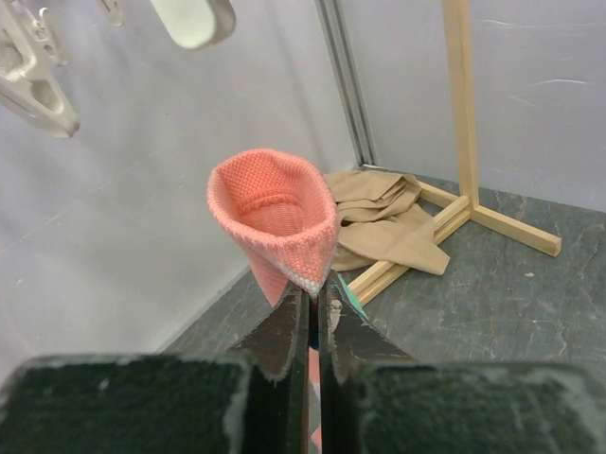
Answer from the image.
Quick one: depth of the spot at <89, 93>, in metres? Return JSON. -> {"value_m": 0.484}
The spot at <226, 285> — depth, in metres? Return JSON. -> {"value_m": 0.668}
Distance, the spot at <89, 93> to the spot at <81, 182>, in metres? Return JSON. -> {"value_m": 0.105}
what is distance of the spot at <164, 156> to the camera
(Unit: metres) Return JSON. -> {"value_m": 0.565}
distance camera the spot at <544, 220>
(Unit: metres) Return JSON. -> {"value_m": 0.560}
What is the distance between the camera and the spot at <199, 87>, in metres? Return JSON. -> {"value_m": 0.573}
